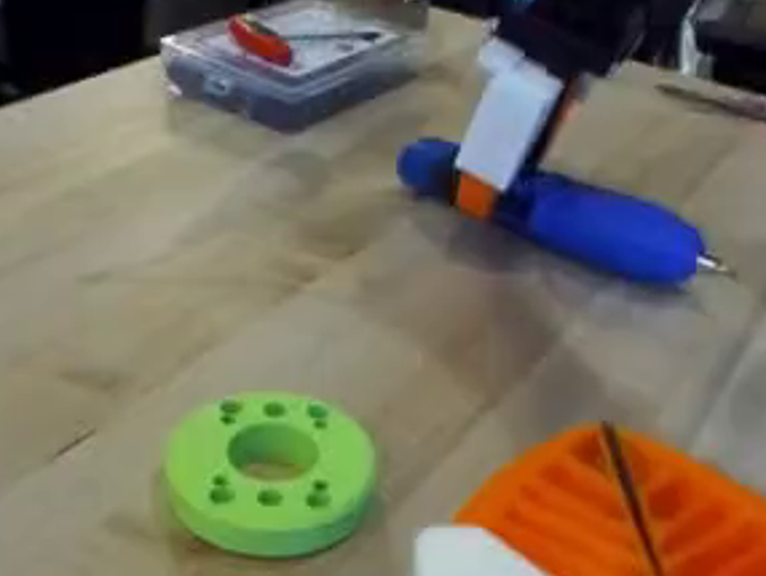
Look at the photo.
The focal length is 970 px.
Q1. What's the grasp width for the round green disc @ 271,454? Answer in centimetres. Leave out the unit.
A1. 8.4

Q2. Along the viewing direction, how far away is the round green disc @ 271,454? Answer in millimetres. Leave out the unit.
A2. 429

